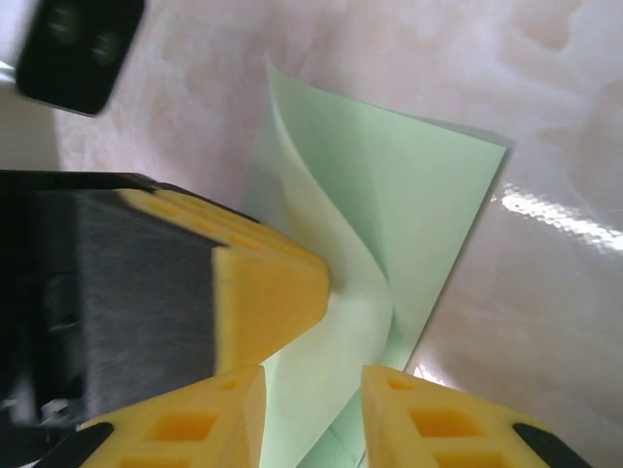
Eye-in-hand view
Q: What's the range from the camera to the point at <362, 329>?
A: 11.8 cm
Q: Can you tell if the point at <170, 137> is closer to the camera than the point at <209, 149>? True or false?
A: false
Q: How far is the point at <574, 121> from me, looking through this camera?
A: 7.9 cm
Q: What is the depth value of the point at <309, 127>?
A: 13.3 cm
